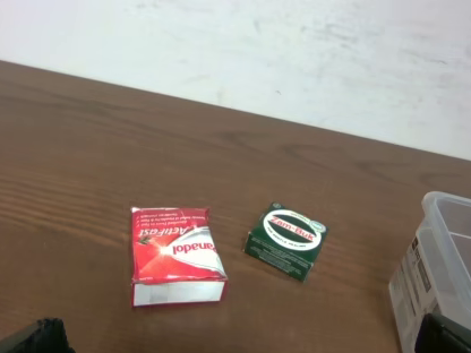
Say whether the red packet is less than 8.6 cm from the pincer tips.
Nope
